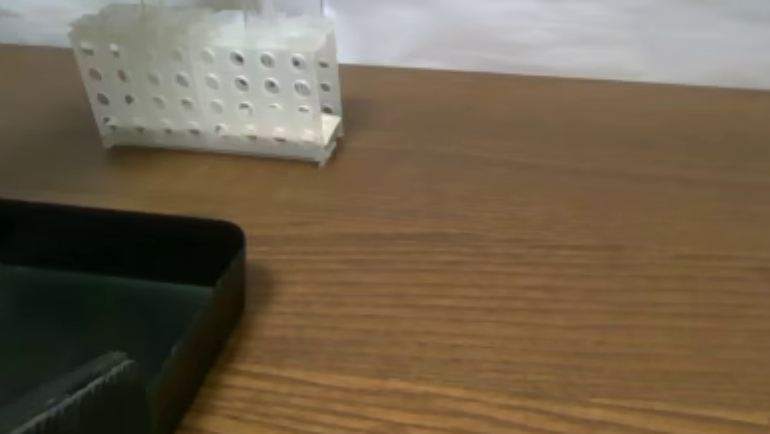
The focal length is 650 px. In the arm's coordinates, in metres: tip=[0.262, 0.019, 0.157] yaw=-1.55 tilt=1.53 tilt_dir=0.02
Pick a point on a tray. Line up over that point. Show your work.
Tray: at (205, 319)
Where the gripper would land: below the image
Error right in the image ≈ -0.115 m
Error up in the image ≈ 0.150 m
Image right, in the arm's axes = (cos(yaw), sin(yaw)) = (cos(-1.55), sin(-1.55)) = (0.021, -1.000)
Image up, in the arm's axes = (-sin(yaw), cos(yaw)) = (1.000, 0.021)
Move = error right × image right + error up × image up = -0.115 × (0.021, -1.000) + 0.150 × (1.000, 0.021) = (0.148, 0.118) m
Goal = tip + move = (0.262, 0.019) + (0.148, 0.118) = (0.410, 0.137) m
Length of the move = √(0.148² + 0.118²) = 0.189 m
Lined up already (within 0.02 m)? 0.189 ≥ 0.02, so no
